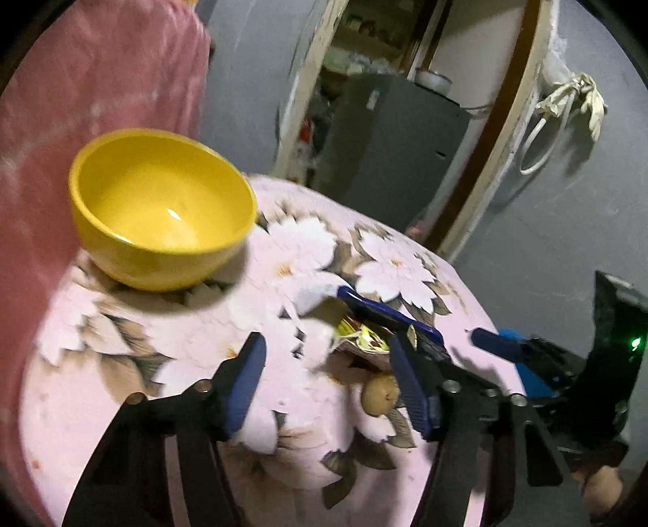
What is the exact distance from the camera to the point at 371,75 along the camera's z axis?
0.856m

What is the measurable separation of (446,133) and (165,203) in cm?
121.0

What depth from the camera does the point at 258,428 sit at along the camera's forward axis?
11.0cm

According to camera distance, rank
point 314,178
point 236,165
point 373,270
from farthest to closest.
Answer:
point 314,178 → point 236,165 → point 373,270

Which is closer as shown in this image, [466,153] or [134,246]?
[134,246]

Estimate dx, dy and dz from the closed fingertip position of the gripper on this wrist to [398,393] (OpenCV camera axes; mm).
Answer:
(47, 42, 12)

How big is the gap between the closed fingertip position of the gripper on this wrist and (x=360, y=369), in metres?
0.064

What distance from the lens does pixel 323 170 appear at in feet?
4.415

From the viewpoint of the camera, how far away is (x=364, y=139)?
940mm

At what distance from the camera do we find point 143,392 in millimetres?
92

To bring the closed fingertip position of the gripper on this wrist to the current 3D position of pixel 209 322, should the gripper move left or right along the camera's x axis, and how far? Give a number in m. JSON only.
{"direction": "left", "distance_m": 0.074}

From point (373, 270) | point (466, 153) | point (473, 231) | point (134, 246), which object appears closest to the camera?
point (134, 246)

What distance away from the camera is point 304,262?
0.718 ft

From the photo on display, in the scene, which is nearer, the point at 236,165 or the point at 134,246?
the point at 134,246

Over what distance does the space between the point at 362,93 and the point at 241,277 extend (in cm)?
115.3

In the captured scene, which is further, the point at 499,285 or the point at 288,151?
the point at 499,285

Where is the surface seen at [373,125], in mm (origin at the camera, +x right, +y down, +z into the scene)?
(197, -601, 869)

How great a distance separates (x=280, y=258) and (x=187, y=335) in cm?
10.6

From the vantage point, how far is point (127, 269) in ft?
0.328

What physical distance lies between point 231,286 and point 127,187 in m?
0.126

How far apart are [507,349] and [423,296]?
10.8cm

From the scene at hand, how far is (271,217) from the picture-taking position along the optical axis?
0.782 ft

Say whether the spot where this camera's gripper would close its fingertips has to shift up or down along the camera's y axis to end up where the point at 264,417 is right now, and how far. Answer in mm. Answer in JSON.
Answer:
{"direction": "down", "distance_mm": 44}

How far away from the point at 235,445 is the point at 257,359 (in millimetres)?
53

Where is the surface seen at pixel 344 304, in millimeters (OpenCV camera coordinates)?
(16, 26, 208)

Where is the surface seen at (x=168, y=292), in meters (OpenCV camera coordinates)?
(-0.107, 0.013, 0.145)

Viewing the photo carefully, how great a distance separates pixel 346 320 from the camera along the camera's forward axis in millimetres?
180
